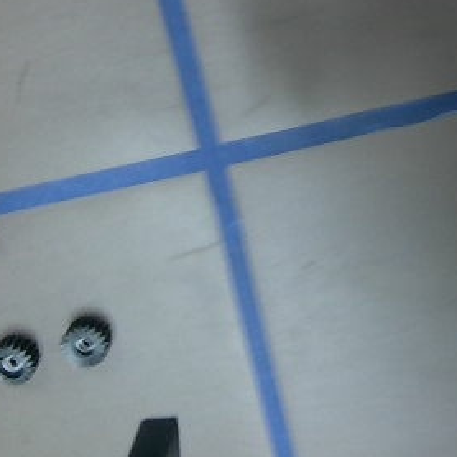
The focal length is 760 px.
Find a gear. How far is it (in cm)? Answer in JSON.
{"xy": [13, 362], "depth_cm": 35.9}
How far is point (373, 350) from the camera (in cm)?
35.5
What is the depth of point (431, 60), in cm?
31.5
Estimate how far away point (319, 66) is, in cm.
31.6
